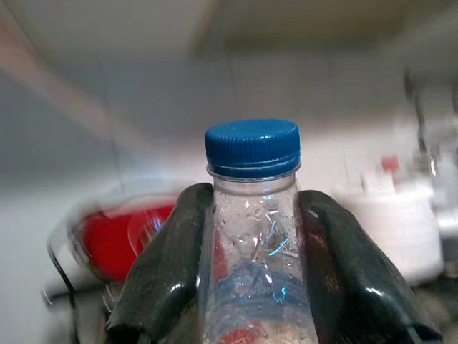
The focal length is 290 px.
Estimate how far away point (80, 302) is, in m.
0.462
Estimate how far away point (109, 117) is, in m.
0.626
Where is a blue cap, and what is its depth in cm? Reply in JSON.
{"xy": [252, 148], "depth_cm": 8.0}
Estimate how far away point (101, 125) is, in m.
0.621
